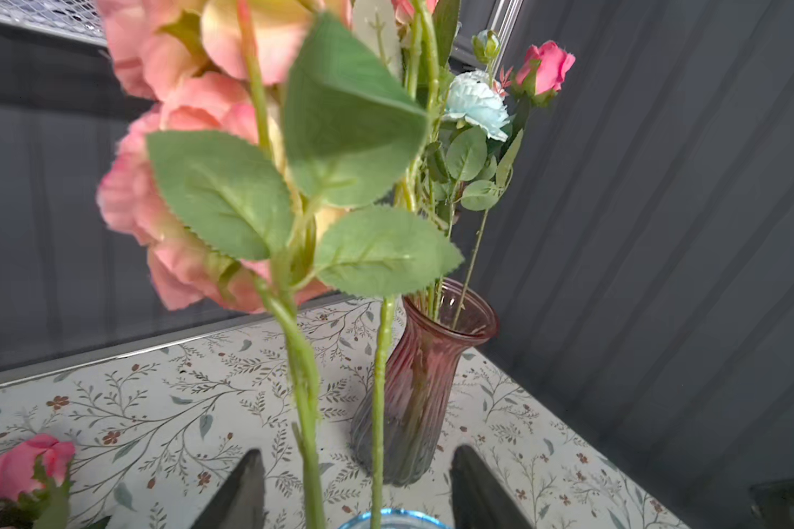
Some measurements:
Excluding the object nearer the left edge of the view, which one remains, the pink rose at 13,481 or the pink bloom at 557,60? the pink bloom
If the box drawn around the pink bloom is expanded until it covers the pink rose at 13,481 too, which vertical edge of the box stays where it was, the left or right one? right
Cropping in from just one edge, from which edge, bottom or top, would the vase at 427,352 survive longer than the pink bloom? top
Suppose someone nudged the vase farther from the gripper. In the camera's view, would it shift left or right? right
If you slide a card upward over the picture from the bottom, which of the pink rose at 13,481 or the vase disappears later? the vase
